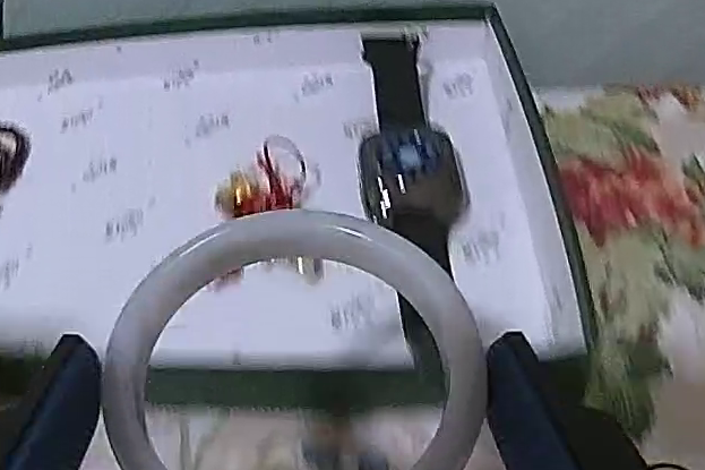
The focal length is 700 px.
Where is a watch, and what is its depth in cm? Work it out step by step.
Position in the image: (411, 179)
Endpoints: (359, 160), (454, 148)
Span in the image = √((454 − 359)² + (160 − 148)²) = 96 px
Actual span ≈ 3.9 cm
Depth = focal length × actual span / span in the image = 700 × 3.9 / 96 = 28.4 cm
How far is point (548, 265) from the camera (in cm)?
24.0
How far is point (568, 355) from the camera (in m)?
0.19
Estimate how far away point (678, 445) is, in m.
0.19
